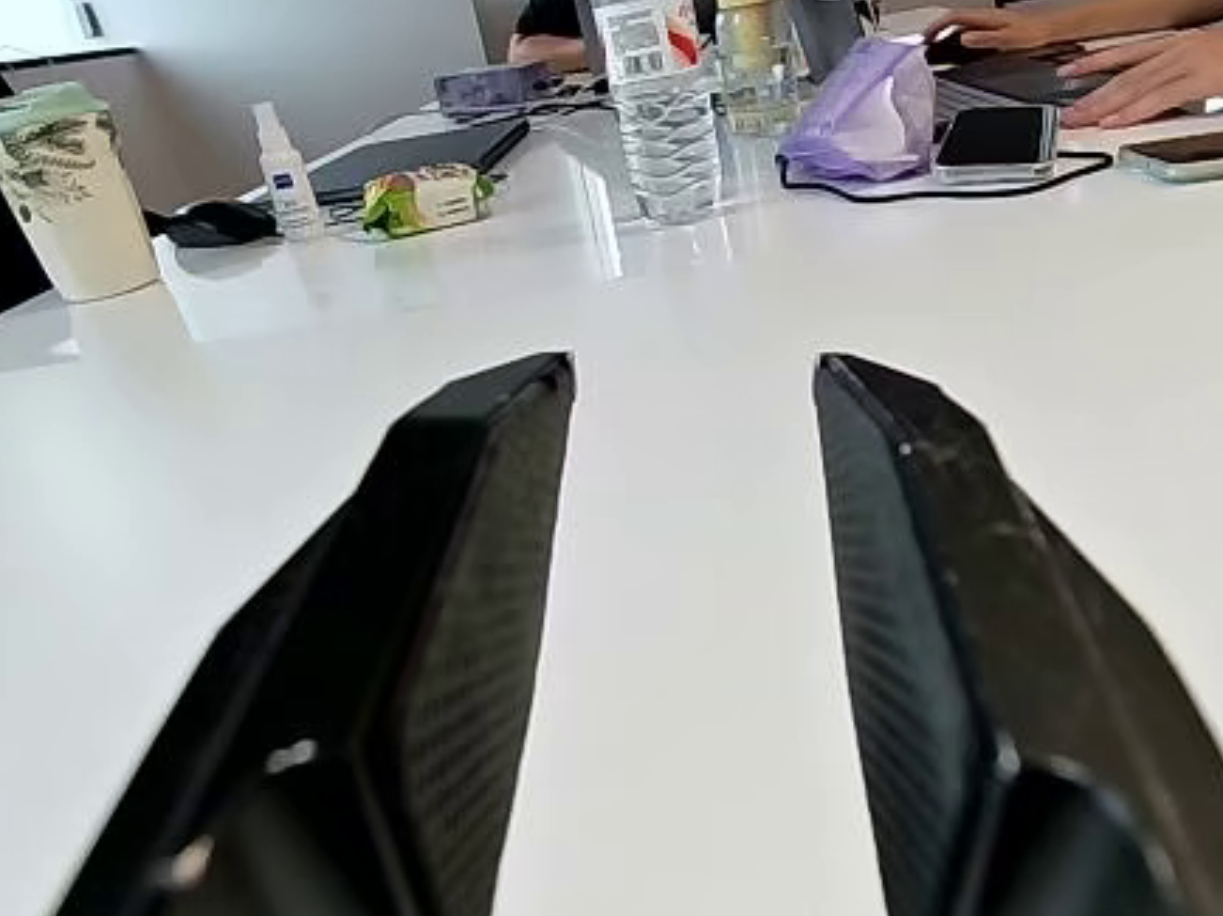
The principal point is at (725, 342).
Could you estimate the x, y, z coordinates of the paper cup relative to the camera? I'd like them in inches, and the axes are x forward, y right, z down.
(23.6, -18.6, -5.6)

